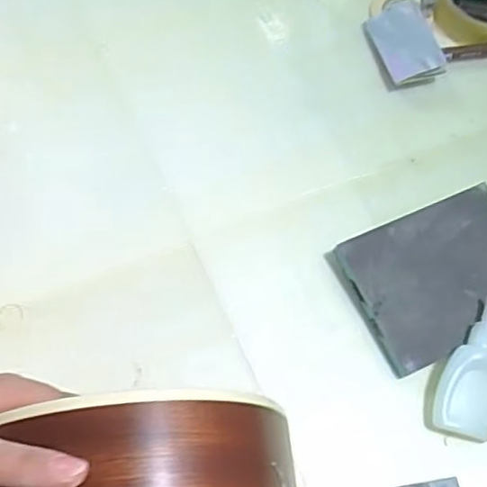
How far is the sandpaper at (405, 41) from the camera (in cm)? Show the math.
Edges: (387, 0), (427, 80)
Actual size: about 7.1 cm
Size in pixels = sqrt((427 - 387)^2 + (80 - 0)^2) = 89 px
Focal length: about 650 px
Distance = focal length * actual size / size in pixels = 650 * 7.1 / 89 = 51.9 cm
